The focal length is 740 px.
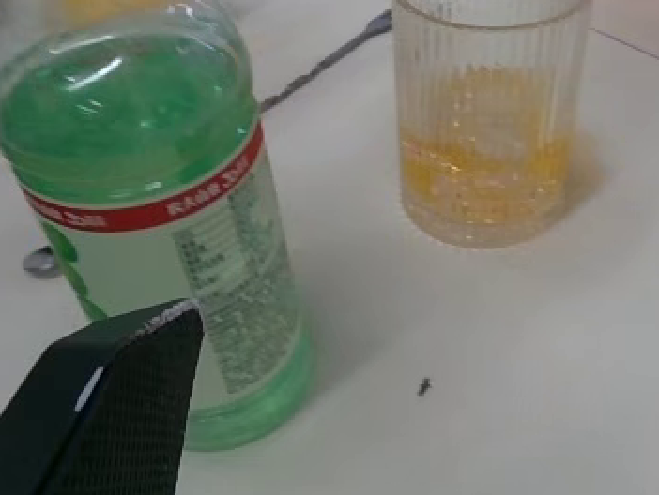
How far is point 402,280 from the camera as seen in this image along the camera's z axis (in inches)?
11.10

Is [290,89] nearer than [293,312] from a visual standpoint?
No

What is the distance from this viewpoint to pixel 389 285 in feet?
0.921

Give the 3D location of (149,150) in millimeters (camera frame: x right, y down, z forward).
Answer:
(-38, -21, 161)

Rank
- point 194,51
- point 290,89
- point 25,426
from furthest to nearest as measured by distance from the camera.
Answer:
point 290,89
point 194,51
point 25,426

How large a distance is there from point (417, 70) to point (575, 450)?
135mm

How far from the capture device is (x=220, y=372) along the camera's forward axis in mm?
209

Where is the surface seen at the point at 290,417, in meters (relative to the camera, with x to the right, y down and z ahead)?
(-0.012, 0.055, 0.241)

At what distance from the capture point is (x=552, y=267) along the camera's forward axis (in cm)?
27.8

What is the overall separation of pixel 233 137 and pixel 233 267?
0.036 metres

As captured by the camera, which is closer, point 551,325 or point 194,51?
point 194,51

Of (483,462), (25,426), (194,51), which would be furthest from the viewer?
(483,462)

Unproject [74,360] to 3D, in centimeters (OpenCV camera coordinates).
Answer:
(-2.6, 1.1, 7.6)

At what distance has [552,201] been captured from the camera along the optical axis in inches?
11.39

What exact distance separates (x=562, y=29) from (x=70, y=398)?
0.684ft

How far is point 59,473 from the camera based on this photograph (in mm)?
63

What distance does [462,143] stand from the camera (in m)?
0.259

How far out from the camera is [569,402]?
0.233m

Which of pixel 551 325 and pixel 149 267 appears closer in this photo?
pixel 149 267

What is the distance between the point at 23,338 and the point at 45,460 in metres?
0.231

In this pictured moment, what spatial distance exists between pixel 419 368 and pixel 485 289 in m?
0.045

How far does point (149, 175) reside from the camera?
16.3 centimetres
